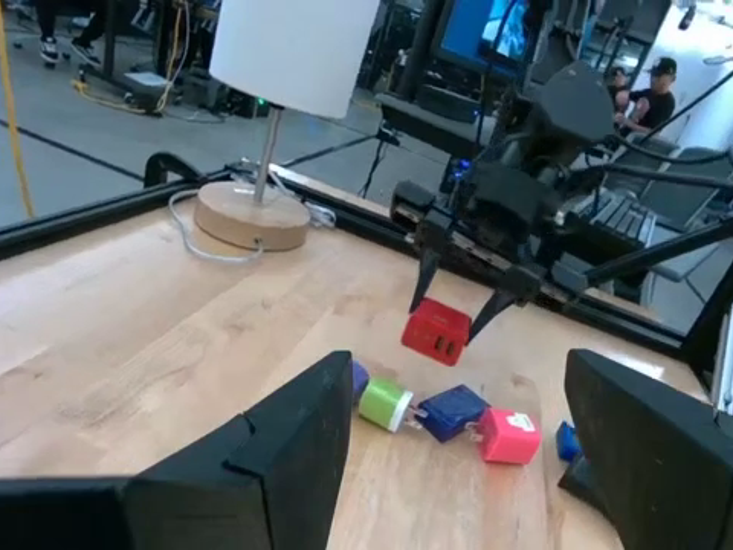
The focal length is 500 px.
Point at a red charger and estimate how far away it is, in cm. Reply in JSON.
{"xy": [435, 330], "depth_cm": 37.1}
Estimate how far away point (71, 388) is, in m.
0.324
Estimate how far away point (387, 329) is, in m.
0.521
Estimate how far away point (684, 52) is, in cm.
382.4
